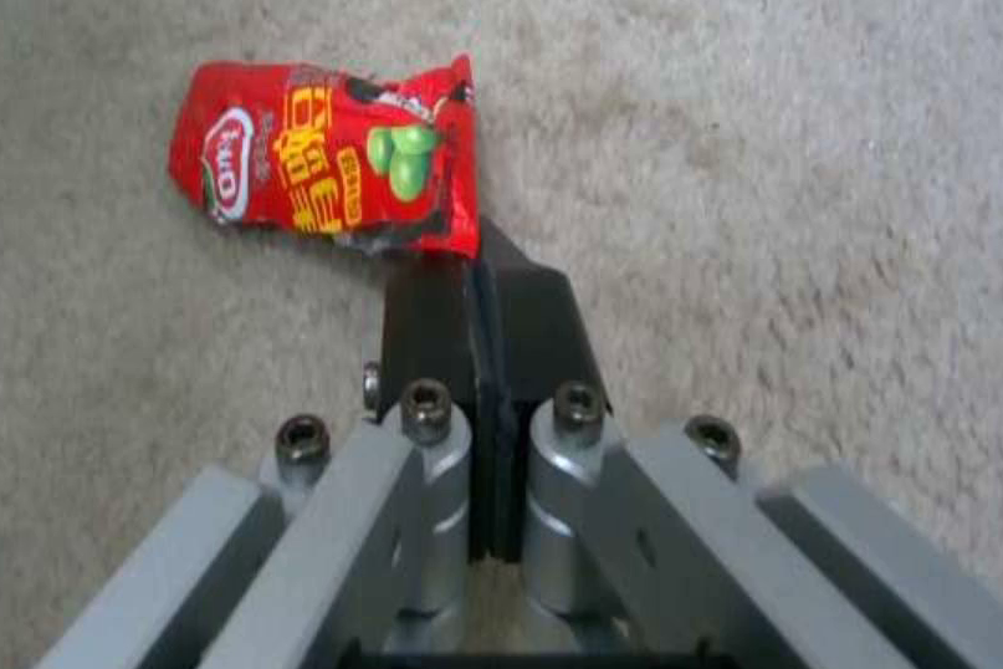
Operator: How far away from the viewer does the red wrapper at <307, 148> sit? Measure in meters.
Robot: 0.131 m
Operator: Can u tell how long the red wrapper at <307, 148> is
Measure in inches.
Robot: 2.8 in
